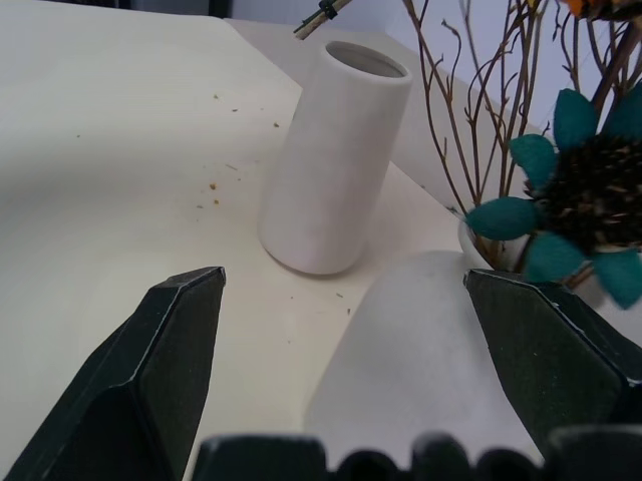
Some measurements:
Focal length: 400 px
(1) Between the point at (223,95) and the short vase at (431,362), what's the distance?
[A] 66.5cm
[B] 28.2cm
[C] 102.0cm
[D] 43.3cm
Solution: [D] 43.3cm
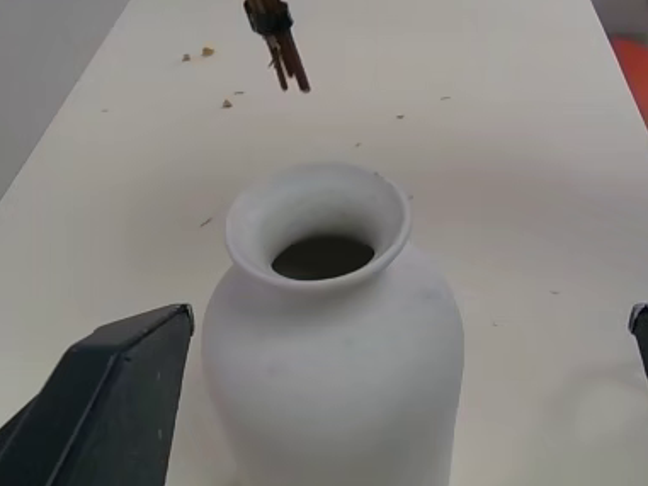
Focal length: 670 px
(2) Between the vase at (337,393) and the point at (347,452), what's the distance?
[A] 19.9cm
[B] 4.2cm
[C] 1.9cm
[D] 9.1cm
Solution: [C] 1.9cm
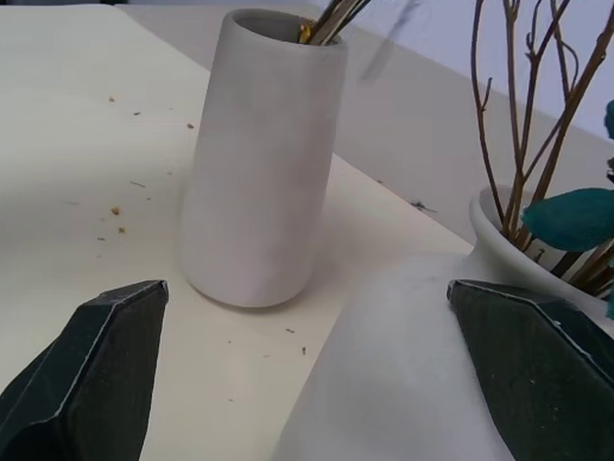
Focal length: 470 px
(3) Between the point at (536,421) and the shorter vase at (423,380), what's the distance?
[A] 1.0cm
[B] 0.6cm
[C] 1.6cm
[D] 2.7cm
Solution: [D] 2.7cm
